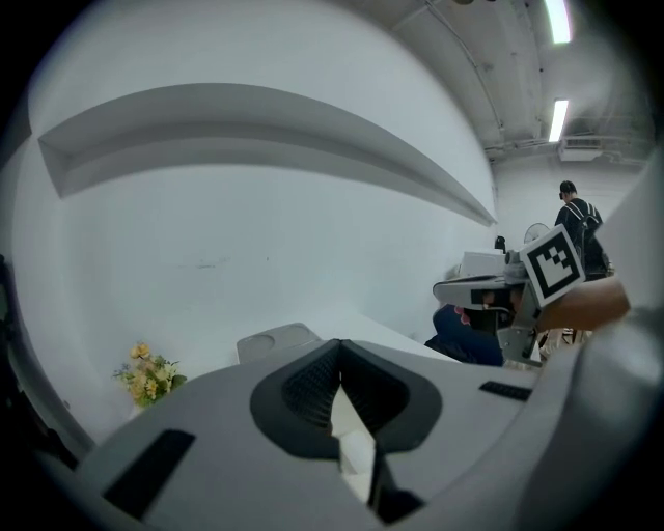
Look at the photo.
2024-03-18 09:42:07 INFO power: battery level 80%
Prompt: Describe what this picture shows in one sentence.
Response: A fisheye view over a gripper with black fingertips shows a white wall with a recessed ledge, yellow flowers at the lower left, and a person in black with a backpack standing in the background.

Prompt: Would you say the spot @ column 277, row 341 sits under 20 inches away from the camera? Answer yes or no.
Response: Yes.

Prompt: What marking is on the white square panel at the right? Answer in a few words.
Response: A black and white fiducial marker

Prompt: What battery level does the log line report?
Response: The log line reports a battery level of 80%.

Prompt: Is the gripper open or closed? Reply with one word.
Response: Closed

